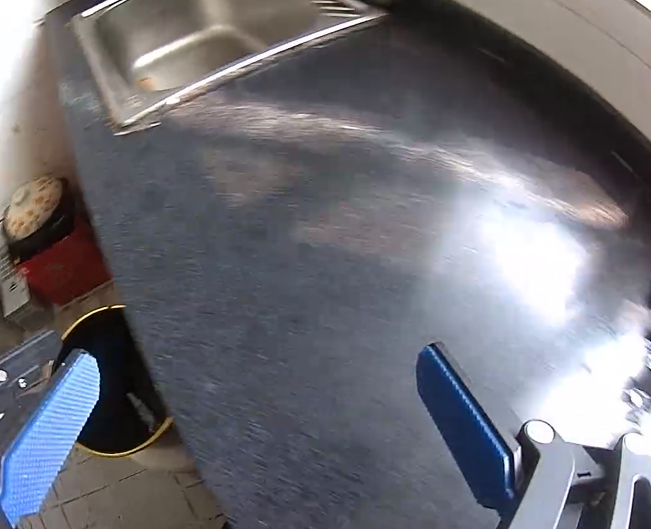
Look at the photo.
Determine whether the surface at 258,423 is positioned at a distance of less than 170 mm from the camera. (Y/N)
N
Where along the depth axis is the surface at 450,276, counting from the camera? Report lengths in millimeters.
About 293 mm
checking depth order, the surface at 86,88 or the surface at 224,271 nearer the camera?
The surface at 224,271
